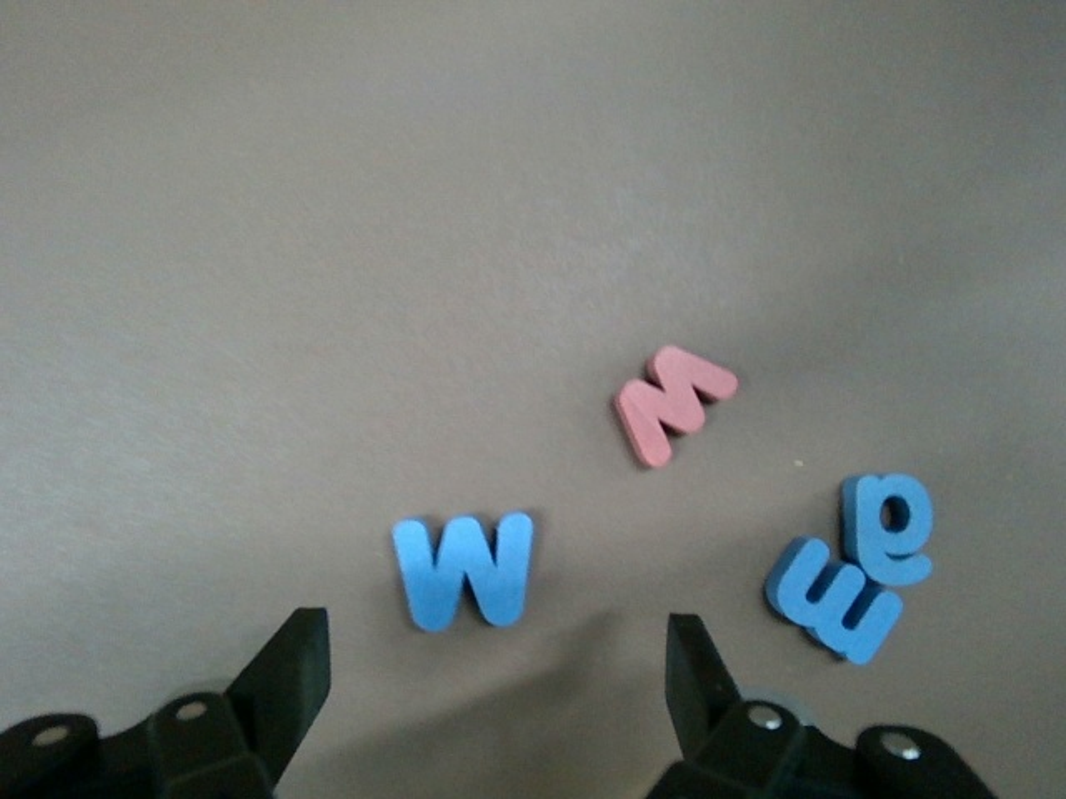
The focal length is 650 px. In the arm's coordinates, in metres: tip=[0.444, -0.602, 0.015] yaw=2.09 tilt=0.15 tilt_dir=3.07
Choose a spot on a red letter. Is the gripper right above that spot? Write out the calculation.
Red letter: at (673, 403)
Where the gripper would land: (496, 631)
Offset right in the image: about 0.051 m
Offset up in the image: about 0.063 m
Image right, in the arm's axes = (cos(yaw), sin(yaw)) = (cos(2.09), sin(2.09)) = (-0.496, 0.868)
Image up, in the arm's axes = (-sin(yaw), cos(yaw)) = (-0.868, -0.496)
Move = offset right * image right + offset up * image up = 0.051 * (-0.496, 0.868) + 0.063 * (-0.868, -0.496) = (-0.080, 0.013) m
Target = tip + move = (0.444, -0.602) + (-0.080, 0.013) = (0.364, -0.589) m
Distance to move = sqrt((-0.080)^2 + 0.013^2) = 0.081 m
Lined up (within 0.02 m)? 0.081 >= 0.02, so no
